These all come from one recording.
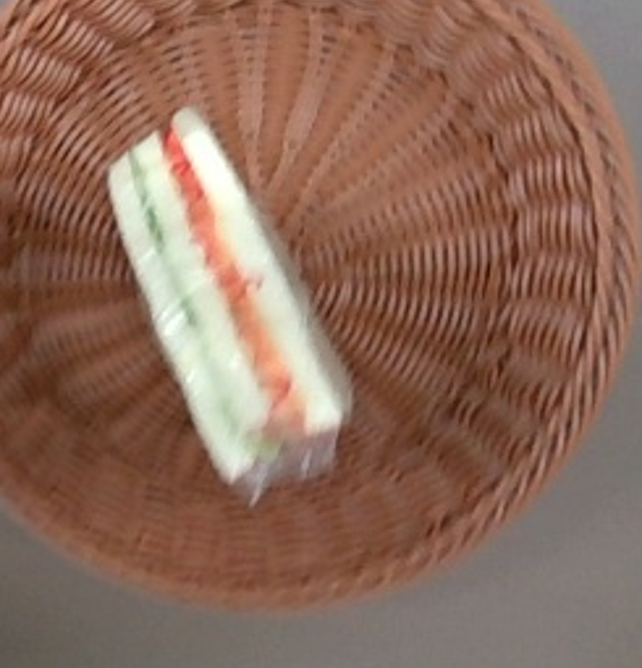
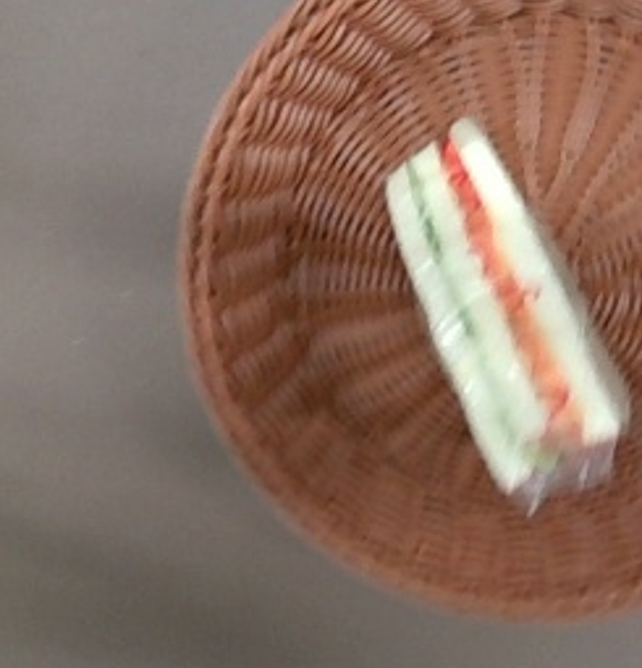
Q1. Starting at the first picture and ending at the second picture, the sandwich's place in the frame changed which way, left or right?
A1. Right.

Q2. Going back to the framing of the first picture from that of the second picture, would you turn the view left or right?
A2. Right.

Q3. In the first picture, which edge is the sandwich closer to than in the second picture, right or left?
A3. Left.

